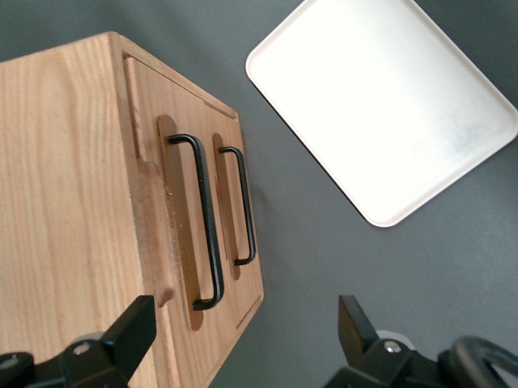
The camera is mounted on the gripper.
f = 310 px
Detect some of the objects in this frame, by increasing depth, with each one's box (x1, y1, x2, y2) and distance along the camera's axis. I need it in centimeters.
1. wooden cabinet: [0, 33, 263, 388], 24.8 cm
2. white rectangular tray: [246, 0, 518, 227], 50.0 cm

